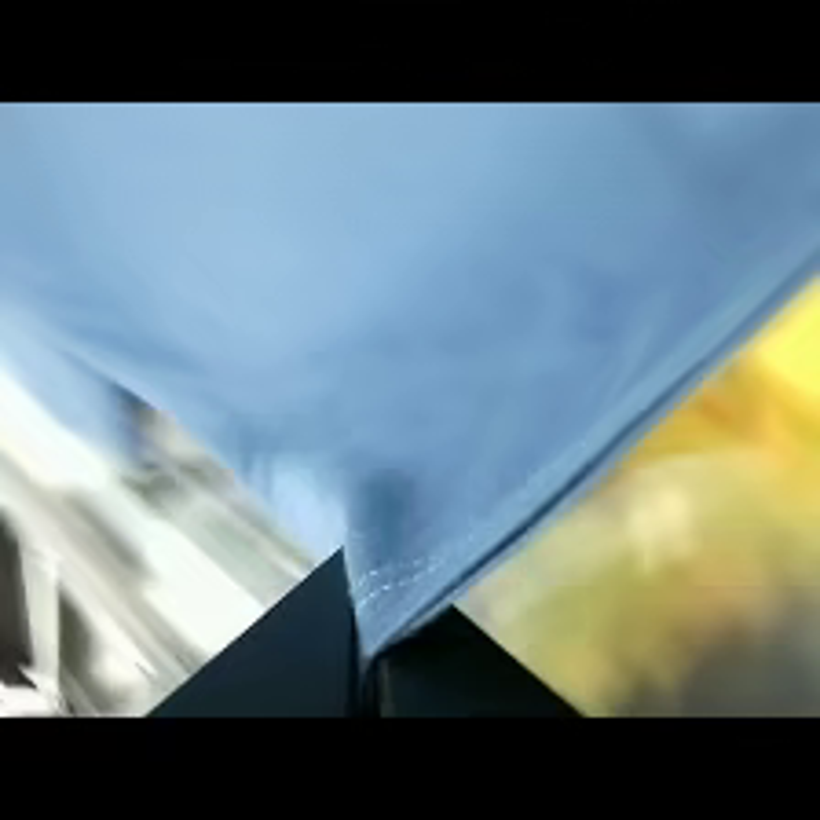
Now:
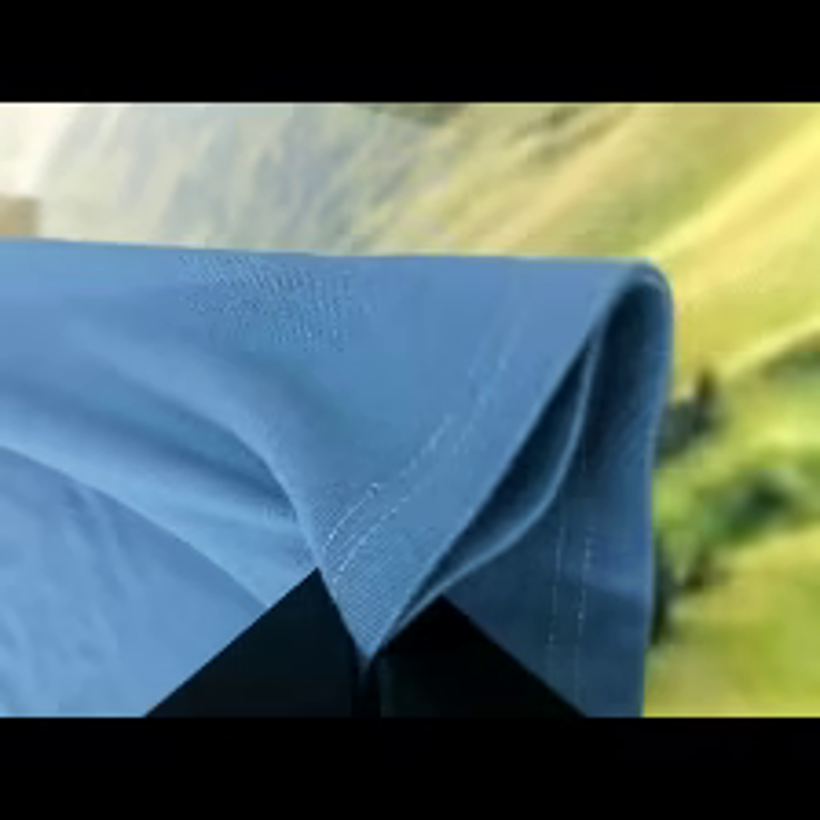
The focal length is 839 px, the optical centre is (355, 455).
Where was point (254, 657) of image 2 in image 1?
on the gripper
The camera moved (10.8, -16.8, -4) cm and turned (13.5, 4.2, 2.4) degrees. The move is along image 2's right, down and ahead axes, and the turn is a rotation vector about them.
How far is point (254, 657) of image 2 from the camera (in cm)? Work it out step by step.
In image 1: it moves with the camera, so can't triangulate
Estimated depth ≈ 13.7 cm
